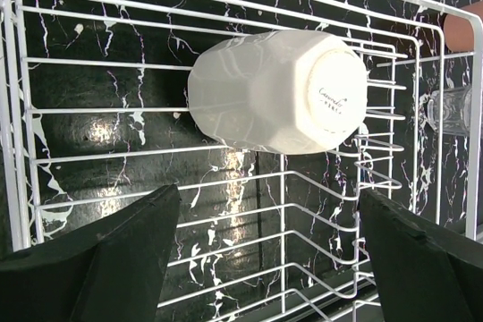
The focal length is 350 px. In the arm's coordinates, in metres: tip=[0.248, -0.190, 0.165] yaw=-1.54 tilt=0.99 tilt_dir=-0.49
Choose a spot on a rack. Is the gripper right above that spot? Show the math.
Rack: at (366, 39)
Where the gripper would land: (151, 162)
Gap right in the picture ~ 0.252 m
Gap up in the picture ~ 0.136 m
Picture right, in the arm's axes = (cos(yaw), sin(yaw)) = (cos(-1.54), sin(-1.54)) = (0.031, -1.000)
Picture up, in the arm's axes = (-sin(yaw), cos(yaw)) = (1.000, 0.031)
Move = gap right * picture right + gap up * picture up = 0.252 * (0.031, -1.000) + 0.136 * (1.000, 0.031) = (0.144, -0.248) m
Target = tip + move = (0.248, -0.190) + (0.144, -0.248) = (0.392, -0.438) m
Distance to move = sqrt(0.144**2 + (-0.248)**2) = 0.287 m
Lined up (within 0.02 m)? 0.287 >= 0.02, so no
